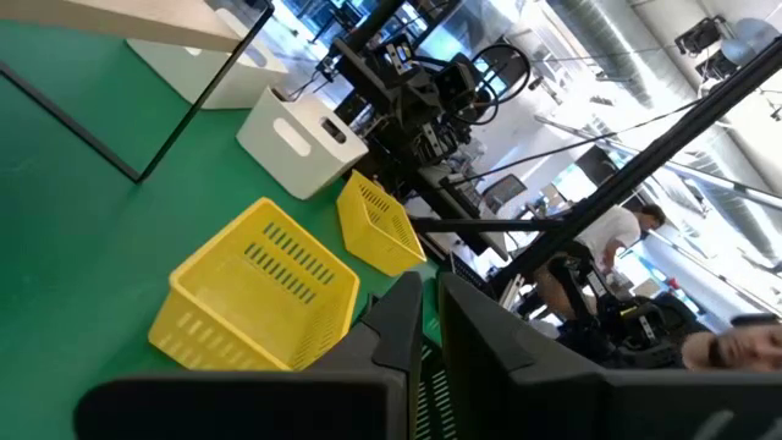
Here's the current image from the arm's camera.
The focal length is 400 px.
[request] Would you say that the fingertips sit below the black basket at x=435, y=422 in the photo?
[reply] No
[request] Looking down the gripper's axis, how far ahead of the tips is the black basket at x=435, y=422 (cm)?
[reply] About 16 centimeters
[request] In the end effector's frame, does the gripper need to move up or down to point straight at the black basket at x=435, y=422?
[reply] Down
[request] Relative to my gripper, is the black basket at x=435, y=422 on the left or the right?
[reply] Right
